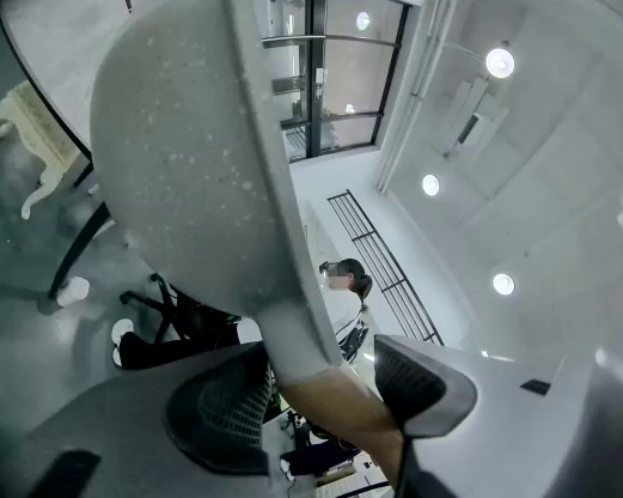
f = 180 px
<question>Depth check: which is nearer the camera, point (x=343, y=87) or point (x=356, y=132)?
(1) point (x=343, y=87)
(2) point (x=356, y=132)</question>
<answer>1</answer>
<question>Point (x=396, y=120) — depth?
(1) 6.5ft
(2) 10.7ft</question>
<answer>2</answer>
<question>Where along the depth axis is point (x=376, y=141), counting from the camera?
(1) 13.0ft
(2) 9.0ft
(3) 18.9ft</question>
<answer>1</answer>
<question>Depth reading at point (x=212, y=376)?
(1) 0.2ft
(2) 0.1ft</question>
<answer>1</answer>
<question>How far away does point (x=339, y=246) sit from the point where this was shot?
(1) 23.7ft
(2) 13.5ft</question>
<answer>2</answer>
